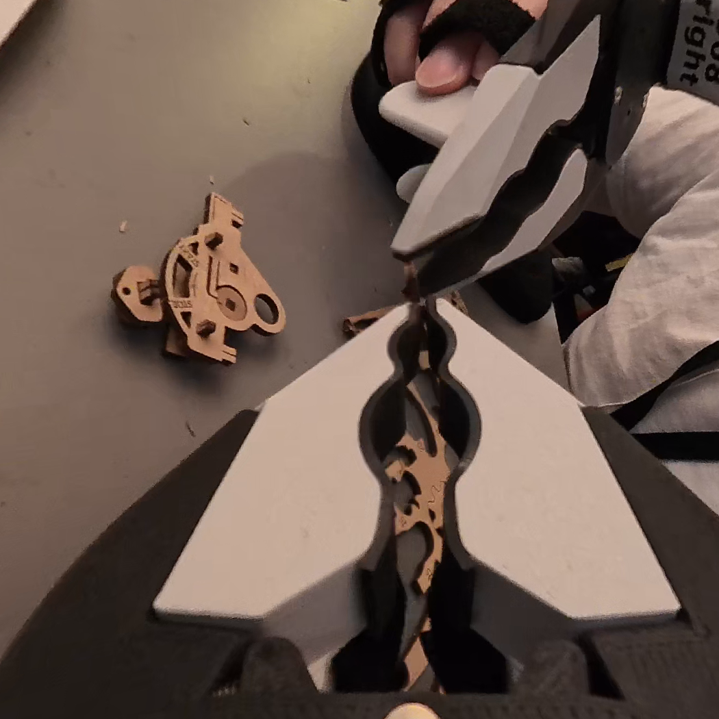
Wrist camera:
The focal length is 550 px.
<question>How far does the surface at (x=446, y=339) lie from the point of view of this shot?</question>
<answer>11.6 cm</answer>
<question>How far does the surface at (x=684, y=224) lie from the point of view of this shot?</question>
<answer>35.1 cm</answer>
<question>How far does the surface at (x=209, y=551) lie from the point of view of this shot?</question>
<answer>7.5 cm</answer>
